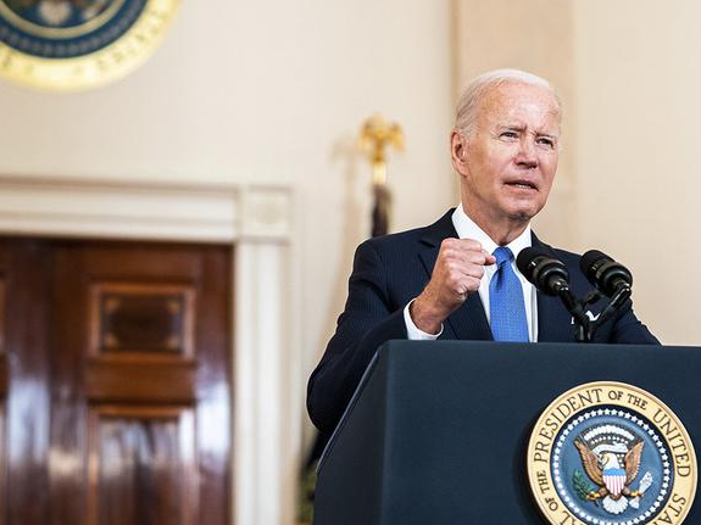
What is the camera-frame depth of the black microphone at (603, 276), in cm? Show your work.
Edges: (581, 256), (630, 291)
True size across the line of sight ≈ 11.6 cm
Apparent size = √((630 - 581)² + (291 - 256)²) = 60 px
Focal length ≈ 3080 px
Depth = focal length · true size / apparent size = 3080 · 11.6 / 60 = 595.5 cm
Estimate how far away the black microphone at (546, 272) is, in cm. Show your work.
Edges: (522, 249), (567, 292)
True size across the line of sight ≈ 11.5 cm
Apparent size = √((567 - 522)² + (292 - 249)²) = 62 px
Depth = focal length · true size / apparent size = 3080 · 11.5 / 62 = 571.3 cm
